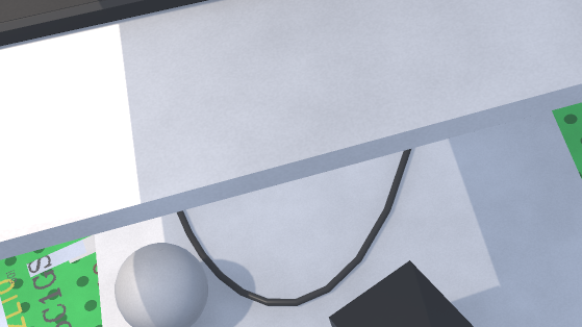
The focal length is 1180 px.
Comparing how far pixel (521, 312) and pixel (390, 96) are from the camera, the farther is pixel (521, 312).
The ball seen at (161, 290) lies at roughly 0.48 meters from the camera.
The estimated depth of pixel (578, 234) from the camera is 0.50 meters.
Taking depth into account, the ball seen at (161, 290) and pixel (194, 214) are 0.07 meters apart.
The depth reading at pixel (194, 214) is 0.55 meters.
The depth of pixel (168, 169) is 0.29 meters.
